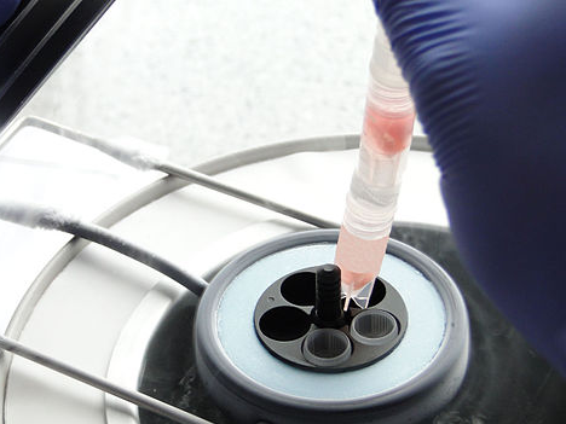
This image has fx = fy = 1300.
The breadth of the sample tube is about twelve millimetres.
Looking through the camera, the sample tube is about three hundred forty millimetres away.
